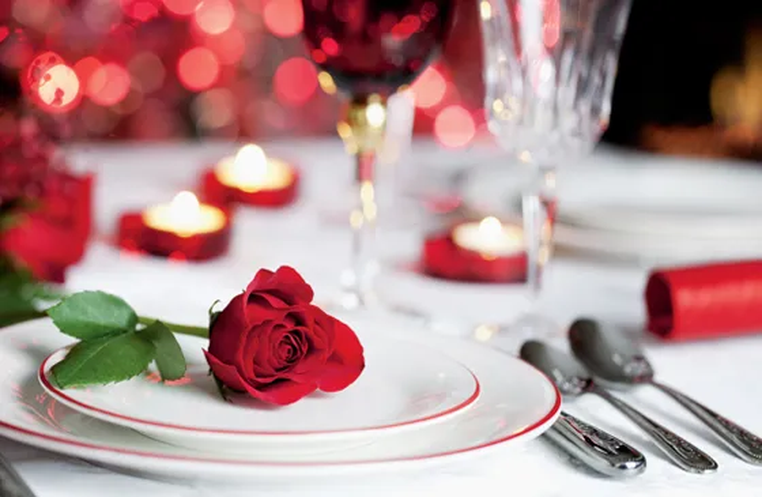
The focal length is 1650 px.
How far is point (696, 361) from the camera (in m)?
0.82
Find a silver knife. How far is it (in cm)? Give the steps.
Pixel: (596, 447)
Edges: (553, 425), (642, 471)
Span in pixels = sqrt((642 - 553)**2 + (471 - 425)**2) = 100 px
Actual span ~ 4.0 cm
Depth = focal length * actual span / span in pixels = 1650 * 4.0 / 100 = 66.0 cm
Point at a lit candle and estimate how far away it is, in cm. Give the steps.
Pixel: (185, 217)
Edges: (143, 215), (225, 218)
Span in pixels = sqrt((225 - 143)**2 + (218 - 215)**2) = 82 px
Actual span ~ 5.0 cm
Depth = focal length * actual span / span in pixels = 1650 * 5.0 / 82 = 100.6 cm
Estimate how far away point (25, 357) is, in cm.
68.5
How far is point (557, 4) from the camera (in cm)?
83.6
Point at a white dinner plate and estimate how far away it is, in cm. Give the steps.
Pixel: (280, 429)
Edges: (48, 392), (476, 396)
Span in pixels = sqrt((476 - 48)**2 + (396 - 392)**2) = 428 px
Actual span ~ 16.7 cm
Depth = focal length * actual span / span in pixels = 1650 * 16.7 / 428 = 64.4 cm
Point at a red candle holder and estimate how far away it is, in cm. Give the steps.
Pixel: (172, 240)
Edges: (119, 234), (229, 245)
Span in pixels = sqrt((229 - 119)**2 + (245 - 234)**2) = 111 px
Actual span ~ 6.7 cm
Depth = focal length * actual span / span in pixels = 1650 * 6.7 / 111 = 99.6 cm
